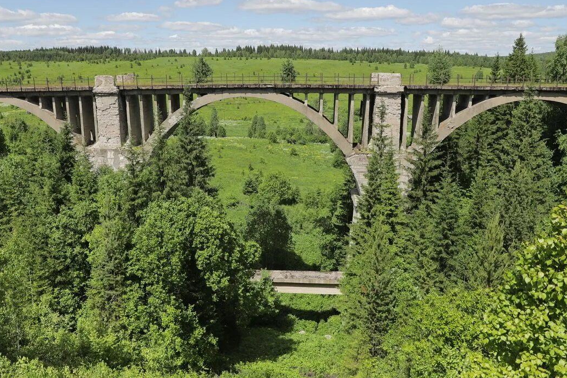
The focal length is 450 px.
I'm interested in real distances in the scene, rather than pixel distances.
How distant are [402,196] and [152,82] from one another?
836 inches

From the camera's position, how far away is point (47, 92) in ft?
115

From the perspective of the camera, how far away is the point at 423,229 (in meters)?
28.9

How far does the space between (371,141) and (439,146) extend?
1419 cm

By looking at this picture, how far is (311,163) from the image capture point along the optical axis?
74.2 meters

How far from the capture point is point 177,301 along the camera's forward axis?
75.1ft

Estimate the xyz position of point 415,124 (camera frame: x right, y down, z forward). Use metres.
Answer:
(10.47, -5.15, 36.37)

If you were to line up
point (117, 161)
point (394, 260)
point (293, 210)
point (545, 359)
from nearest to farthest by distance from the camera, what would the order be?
point (545, 359)
point (394, 260)
point (117, 161)
point (293, 210)

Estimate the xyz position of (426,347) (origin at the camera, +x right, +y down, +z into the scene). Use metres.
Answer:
(5.14, 5.70, 16.85)

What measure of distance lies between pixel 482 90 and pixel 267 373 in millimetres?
26402

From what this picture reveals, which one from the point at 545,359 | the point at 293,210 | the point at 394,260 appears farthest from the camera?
the point at 293,210

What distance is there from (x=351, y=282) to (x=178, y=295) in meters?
9.85

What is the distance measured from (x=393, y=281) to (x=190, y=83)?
2059 centimetres

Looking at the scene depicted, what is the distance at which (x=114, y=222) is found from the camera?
24055mm

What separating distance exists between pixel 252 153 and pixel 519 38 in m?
41.3

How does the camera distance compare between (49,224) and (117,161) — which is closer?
(49,224)

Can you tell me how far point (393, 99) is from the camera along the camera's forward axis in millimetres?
34164

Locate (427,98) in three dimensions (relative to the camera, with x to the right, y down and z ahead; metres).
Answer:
(11.50, -7.23, 36.61)

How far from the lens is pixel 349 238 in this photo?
108ft

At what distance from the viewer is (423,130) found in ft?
112

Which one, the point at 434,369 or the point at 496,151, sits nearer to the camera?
the point at 434,369

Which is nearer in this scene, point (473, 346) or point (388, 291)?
point (473, 346)

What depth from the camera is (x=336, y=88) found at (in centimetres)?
3447
